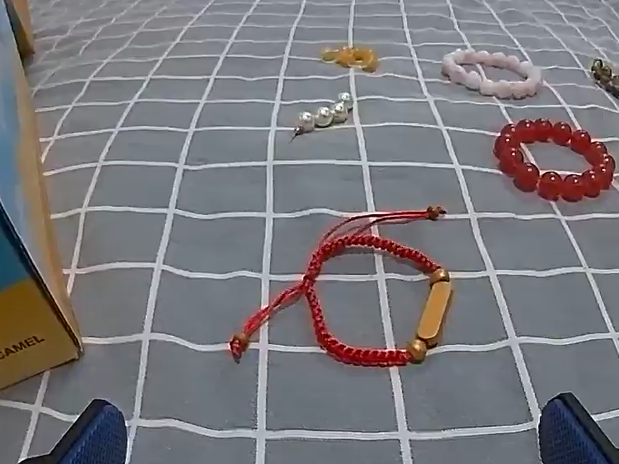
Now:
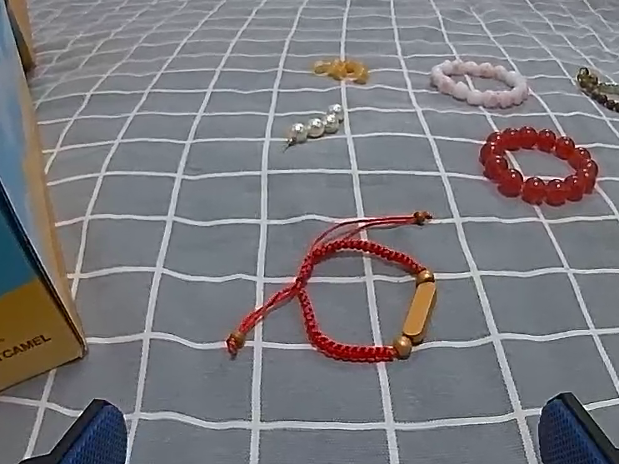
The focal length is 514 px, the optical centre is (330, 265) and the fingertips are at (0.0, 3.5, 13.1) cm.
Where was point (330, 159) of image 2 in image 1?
[339, 150]
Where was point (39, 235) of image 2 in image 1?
[32, 229]
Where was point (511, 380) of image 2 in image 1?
[530, 386]
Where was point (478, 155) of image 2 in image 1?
[493, 147]
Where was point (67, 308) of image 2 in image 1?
[60, 307]
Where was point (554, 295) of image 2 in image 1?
[572, 296]
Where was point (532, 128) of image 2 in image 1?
[548, 120]
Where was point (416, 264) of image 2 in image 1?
[430, 262]
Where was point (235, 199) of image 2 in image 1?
[239, 191]
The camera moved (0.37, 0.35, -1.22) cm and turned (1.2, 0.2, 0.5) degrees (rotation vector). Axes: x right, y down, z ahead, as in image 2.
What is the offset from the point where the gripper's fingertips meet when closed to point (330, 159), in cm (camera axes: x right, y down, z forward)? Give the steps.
Match in image 1: (339, 150)
Lens distortion: small
Without the rotation = (339, 150) rotated by (-1.2, -0.2, -0.5) degrees = (336, 161)
Parallax in x = 336 - 330 = 6 px, too small to triangulate
Depth ≈ 29.0 cm
Right of the camera = (x - centre x) * depth / focal length = (330 - 330) * 29.0 / 514 = 0.0 cm
Down from the camera = (y - centre y) * depth / focal length = (159 - 265) * 29.0 / 514 = -6.0 cm
From the fingertips = (right, down, depth) - fingertips = (0.0, -6.0, 29.0) - (0.0, 3.5, 13.1) = (0.0, -9.5, 15.9) cm
Between the fingers? no
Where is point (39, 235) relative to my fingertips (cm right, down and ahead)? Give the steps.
Match in image 1: (32, 229)
Lens distortion: too large to triangulate
Depth ≈ 18.8 cm
Right of the camera ≈ -12.1 cm
Down from the camera ≈ -1.3 cm
From the fingertips = (right, down, depth) - fingertips = (-12.1, -1.3, 18.8) - (0.0, 3.5, 13.1) = (-12.1, -4.8, 5.7) cm
Between the fingers? no
